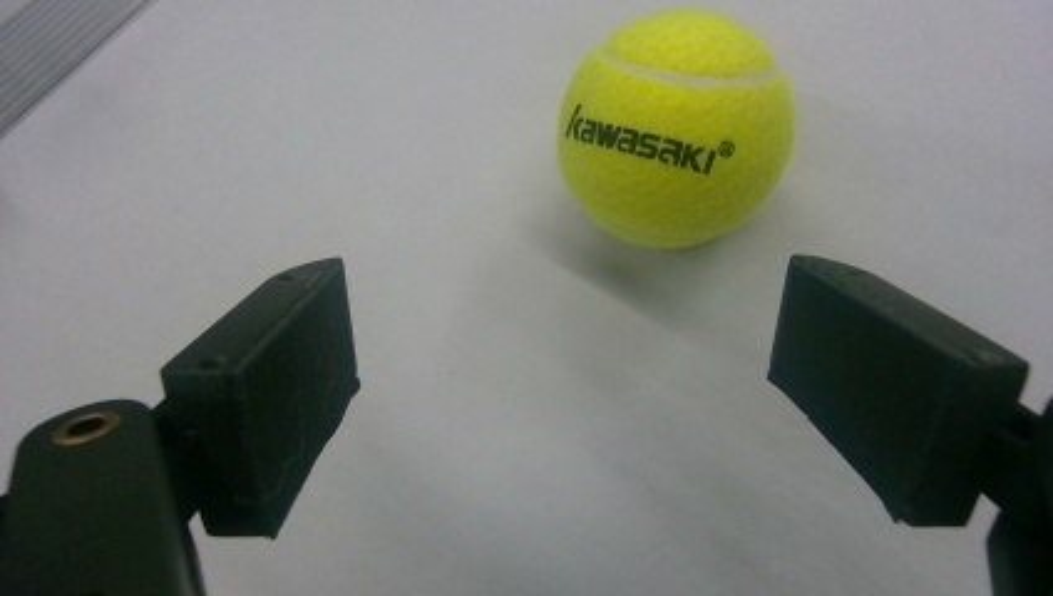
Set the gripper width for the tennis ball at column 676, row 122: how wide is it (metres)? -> Roughly 0.060 metres.
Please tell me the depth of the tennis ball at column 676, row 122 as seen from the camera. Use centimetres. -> Roughly 12.9 centimetres.
